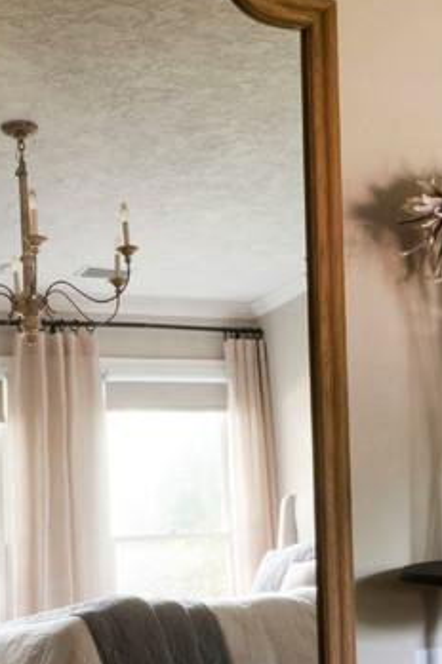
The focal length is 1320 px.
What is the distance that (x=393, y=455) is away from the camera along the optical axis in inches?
134

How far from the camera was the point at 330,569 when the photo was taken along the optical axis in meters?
3.19

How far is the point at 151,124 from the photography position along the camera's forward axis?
3168 millimetres

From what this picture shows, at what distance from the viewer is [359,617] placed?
3.31 m

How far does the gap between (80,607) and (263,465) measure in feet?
1.86

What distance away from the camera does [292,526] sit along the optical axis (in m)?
3.20

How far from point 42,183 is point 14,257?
18 cm

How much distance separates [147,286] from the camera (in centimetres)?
317

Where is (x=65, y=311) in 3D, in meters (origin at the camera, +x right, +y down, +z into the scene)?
(-0.36, -0.05, 3.08)

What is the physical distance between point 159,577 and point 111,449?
0.32m

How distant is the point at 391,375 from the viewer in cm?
343

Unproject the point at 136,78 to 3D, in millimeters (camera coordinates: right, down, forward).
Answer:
(-194, -585, 3160)

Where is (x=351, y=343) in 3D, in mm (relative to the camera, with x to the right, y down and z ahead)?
(333, 29, 3382)

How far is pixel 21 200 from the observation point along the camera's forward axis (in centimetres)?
305

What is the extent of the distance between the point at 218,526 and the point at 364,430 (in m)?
0.50

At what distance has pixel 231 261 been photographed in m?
3.22

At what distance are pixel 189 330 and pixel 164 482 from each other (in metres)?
0.37

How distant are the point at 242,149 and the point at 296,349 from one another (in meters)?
0.50
